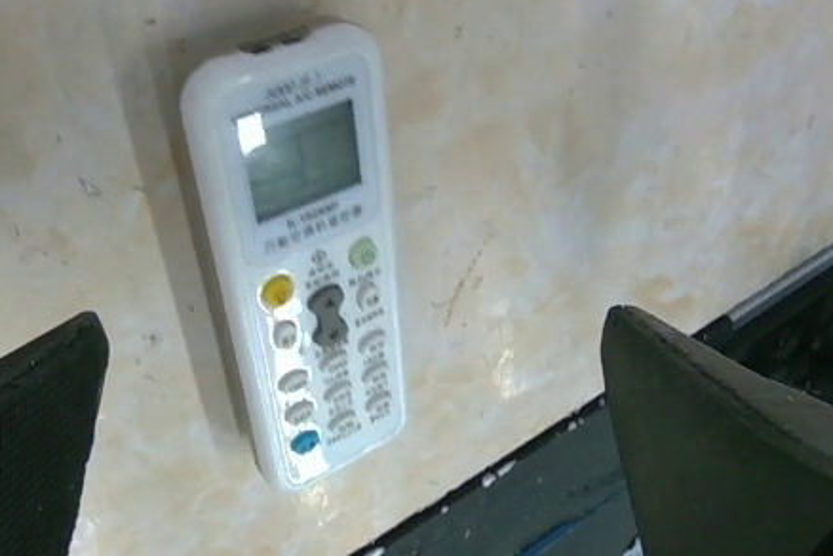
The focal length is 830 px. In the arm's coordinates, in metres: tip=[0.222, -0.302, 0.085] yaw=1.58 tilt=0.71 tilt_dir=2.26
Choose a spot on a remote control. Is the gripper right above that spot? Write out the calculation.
Remote control: at (282, 105)
Spot straight below the gripper: (234, 224)
Gap right in the image ≈ 0.012 m
Gap up in the image ≈ 0.026 m
Image right, in the arm's axes = (cos(yaw), sin(yaw)) = (cos(1.58), sin(1.58)) = (-0.009, 1.000)
Image up, in the arm's axes = (-sin(yaw), cos(yaw)) = (-1.000, -0.009)
Move = gap right · image right + gap up · image up = 0.012 · (-0.009, 1.000) + 0.026 · (-1.000, -0.009) = (-0.026, 0.012) m
Target = tip + move = (0.222, -0.302) + (-0.026, 0.012) = (0.196, -0.290) m
Length of the move = √((-0.026)² + 0.012²) = 0.029 m
Lined up (within 0.02 m)? 0.029 ≥ 0.02, so no
